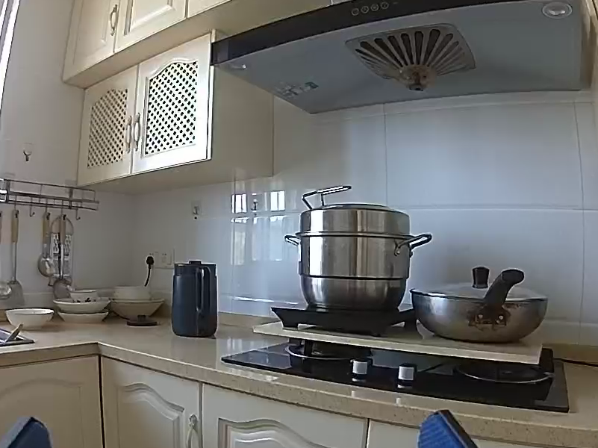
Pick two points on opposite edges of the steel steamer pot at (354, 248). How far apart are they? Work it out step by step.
Physical size ≈ 28.3 cm
Edge pixels: (300, 231), (406, 281)
Size in the image = sqrt((406 - 300)^2 + (281 - 231)^2) = 117 px
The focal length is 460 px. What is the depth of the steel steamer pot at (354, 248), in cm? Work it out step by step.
Distance from the camera = focal length * physical size / size in the image = 460 * 28.3 / 117 = 111.3 cm
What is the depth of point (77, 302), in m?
1.664
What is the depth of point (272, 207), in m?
1.622
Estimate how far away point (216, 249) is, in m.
1.805
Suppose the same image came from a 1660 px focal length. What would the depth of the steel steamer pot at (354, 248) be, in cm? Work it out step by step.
Distance from the camera = focal length * physical size / size in the image = 1660 * 28.3 / 117 = 401.5 cm
